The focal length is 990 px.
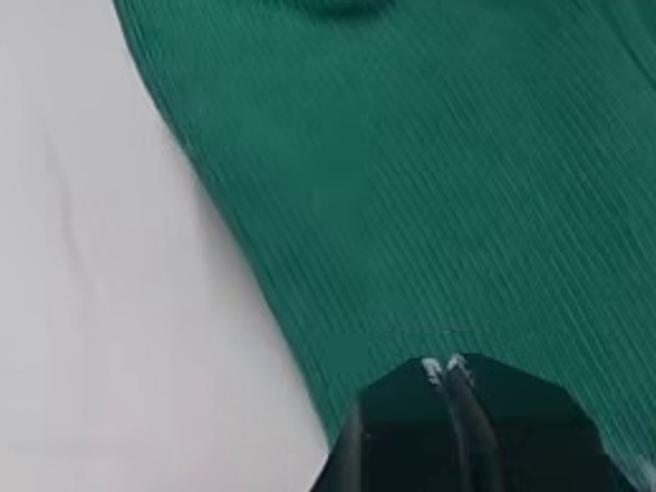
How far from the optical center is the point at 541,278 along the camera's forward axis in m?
0.112

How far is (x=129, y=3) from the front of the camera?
0.135 meters

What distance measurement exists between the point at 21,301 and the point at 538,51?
0.237 feet

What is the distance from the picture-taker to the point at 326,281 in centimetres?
11.4

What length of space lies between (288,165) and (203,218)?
0.043 ft

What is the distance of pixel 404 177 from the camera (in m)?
0.120

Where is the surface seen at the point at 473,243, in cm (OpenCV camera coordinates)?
(1.7, 0.0, 11.5)

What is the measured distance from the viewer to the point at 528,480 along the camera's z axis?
6.9 centimetres

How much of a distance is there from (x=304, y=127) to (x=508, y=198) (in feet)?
0.088

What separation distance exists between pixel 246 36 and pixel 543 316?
0.176 feet

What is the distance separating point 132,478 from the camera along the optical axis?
11.2 centimetres

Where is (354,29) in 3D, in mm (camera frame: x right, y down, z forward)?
(4, -28, 131)

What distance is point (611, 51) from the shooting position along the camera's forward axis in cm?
12.6

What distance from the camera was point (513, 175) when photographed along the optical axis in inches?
4.68

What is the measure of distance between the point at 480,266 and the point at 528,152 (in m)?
0.017

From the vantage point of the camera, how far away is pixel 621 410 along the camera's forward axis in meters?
0.103

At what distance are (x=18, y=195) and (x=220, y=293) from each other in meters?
0.031

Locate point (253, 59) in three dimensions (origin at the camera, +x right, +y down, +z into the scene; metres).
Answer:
(-0.010, -0.024, 0.129)
